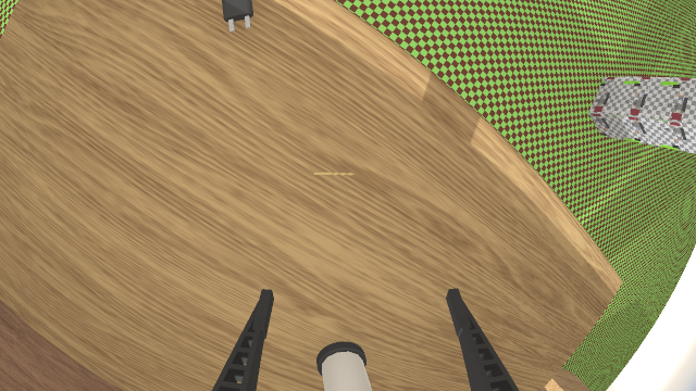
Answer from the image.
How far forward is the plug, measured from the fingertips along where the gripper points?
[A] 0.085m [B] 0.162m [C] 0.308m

C

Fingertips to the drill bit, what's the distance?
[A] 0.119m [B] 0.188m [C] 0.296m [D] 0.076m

C

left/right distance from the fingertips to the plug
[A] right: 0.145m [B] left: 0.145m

B

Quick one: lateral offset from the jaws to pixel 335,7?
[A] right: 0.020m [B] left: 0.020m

B

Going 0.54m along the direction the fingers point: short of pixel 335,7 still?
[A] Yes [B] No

B

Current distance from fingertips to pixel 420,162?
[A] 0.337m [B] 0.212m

A

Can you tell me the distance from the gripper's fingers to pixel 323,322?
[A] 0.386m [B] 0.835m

A

